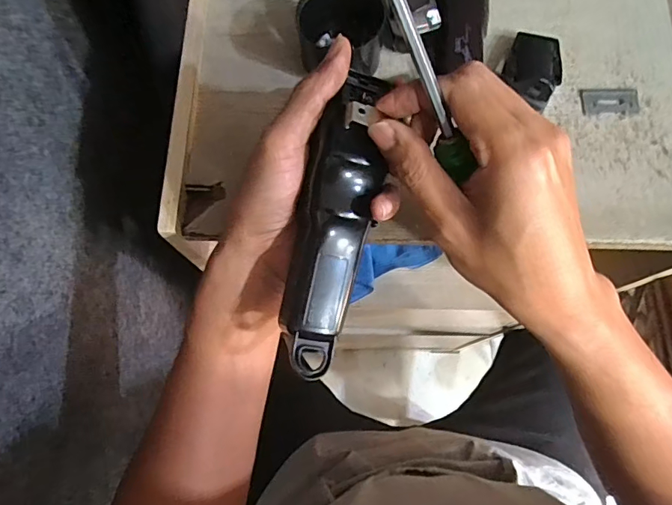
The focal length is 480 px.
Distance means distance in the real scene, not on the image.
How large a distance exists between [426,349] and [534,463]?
1.994ft

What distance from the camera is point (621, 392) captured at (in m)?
0.267

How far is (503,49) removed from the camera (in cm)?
36.4

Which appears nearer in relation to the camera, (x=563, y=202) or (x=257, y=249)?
(x=563, y=202)

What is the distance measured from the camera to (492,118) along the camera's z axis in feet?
0.717

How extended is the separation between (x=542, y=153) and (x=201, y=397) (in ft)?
0.812

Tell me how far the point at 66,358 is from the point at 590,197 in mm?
443

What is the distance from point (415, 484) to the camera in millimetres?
434

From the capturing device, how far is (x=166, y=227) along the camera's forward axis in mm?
327

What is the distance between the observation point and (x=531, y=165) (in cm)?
21.0

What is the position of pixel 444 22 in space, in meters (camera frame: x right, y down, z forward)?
(0.082, -0.173, 0.362)

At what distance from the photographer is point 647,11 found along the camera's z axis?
375mm

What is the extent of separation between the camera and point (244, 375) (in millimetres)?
316

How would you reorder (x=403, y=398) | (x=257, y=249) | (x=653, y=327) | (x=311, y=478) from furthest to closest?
(x=403, y=398), (x=653, y=327), (x=311, y=478), (x=257, y=249)

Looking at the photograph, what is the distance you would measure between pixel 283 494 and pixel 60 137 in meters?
0.429

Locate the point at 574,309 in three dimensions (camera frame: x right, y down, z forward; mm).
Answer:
(121, 29, 244)

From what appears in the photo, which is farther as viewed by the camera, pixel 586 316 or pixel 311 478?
pixel 311 478

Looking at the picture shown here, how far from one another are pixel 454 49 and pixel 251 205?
0.649 ft

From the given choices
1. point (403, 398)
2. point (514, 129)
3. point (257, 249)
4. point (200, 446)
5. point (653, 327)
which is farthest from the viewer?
point (403, 398)

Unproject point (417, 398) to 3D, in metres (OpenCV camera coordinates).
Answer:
(0.198, 0.352, 1.156)

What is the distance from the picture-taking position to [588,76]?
1.186ft

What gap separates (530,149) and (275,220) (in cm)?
14.1

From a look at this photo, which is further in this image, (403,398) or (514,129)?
(403,398)
